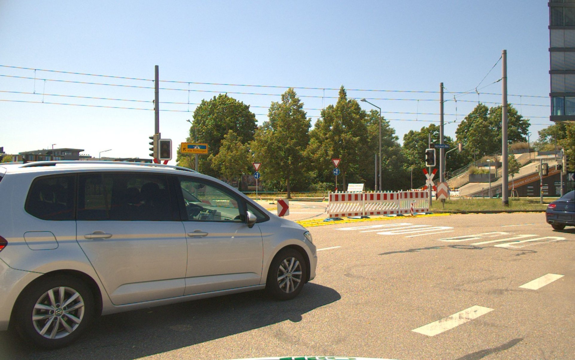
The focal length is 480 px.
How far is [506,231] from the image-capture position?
15.1 metres

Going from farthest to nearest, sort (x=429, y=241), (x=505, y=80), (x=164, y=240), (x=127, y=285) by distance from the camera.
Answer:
(x=505, y=80) > (x=429, y=241) > (x=164, y=240) > (x=127, y=285)

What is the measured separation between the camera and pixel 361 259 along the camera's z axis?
9.41 m

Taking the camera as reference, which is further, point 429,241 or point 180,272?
point 429,241

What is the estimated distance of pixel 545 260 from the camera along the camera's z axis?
948 cm

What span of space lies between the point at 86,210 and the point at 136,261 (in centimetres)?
68

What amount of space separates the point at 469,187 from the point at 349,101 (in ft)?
79.8

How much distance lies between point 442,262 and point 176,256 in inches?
223

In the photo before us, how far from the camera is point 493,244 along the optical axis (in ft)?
39.1

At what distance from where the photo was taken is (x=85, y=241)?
4499mm

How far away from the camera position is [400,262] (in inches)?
355

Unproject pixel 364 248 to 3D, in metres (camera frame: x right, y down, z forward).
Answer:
(1.61, 1.53, 10.83)

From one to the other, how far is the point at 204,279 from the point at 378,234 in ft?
30.0

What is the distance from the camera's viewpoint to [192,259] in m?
5.22

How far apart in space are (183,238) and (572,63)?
74.2 m

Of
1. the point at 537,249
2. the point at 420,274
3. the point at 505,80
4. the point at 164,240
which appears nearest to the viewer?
the point at 164,240

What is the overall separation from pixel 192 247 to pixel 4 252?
1.79 metres

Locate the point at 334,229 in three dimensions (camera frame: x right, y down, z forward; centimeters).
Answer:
(135, 156, 1529)

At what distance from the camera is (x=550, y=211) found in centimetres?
1518

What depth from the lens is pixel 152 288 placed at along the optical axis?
4.90 metres

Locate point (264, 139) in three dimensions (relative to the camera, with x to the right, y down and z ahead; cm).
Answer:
(-332, -439, 5844)

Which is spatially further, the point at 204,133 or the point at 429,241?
the point at 204,133

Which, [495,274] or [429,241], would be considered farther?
[429,241]
